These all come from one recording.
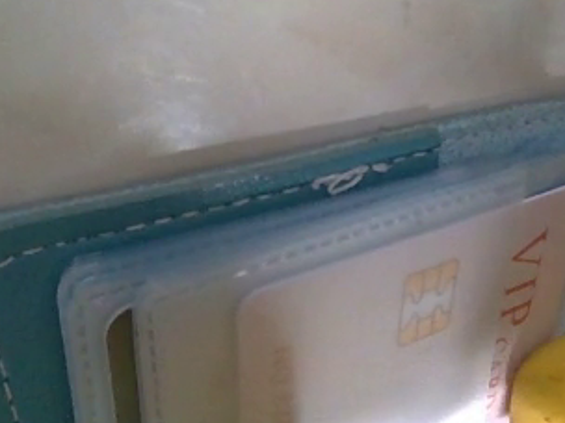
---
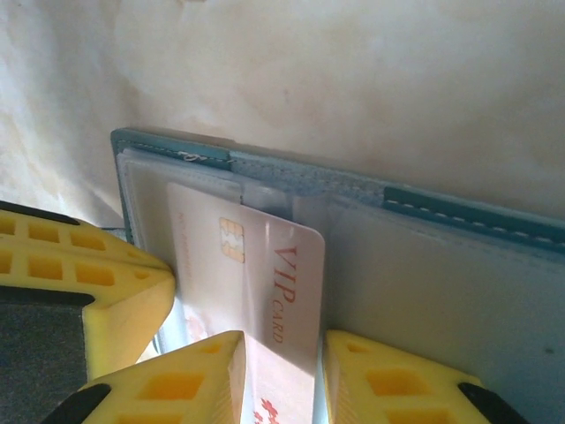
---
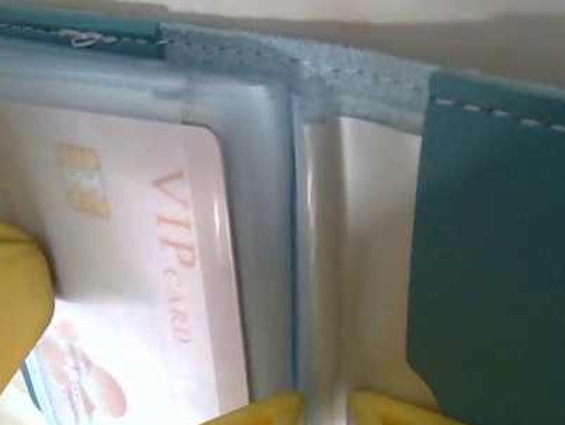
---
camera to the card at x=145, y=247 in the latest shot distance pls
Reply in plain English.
I'd say 3.4 inches.
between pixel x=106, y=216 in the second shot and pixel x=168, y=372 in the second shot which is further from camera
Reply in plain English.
Pixel x=106, y=216 in the second shot, I'd say.
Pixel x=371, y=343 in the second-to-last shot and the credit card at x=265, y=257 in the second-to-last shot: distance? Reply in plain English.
1.2 inches
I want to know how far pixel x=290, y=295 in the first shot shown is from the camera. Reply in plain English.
That's 3.1 inches.
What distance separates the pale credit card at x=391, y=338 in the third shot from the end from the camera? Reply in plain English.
3.6 inches, roughly.
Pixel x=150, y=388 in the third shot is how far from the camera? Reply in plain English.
About 4.0 inches.
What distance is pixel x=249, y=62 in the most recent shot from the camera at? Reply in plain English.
Around 2.9 inches.
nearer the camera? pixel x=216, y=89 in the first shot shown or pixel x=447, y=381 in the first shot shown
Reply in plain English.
Pixel x=216, y=89 in the first shot shown is in front.
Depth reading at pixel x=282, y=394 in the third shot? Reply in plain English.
The depth is 3.4 inches.
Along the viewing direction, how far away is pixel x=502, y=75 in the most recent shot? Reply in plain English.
Roughly 2.3 inches from the viewpoint.
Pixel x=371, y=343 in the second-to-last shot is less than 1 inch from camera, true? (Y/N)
N
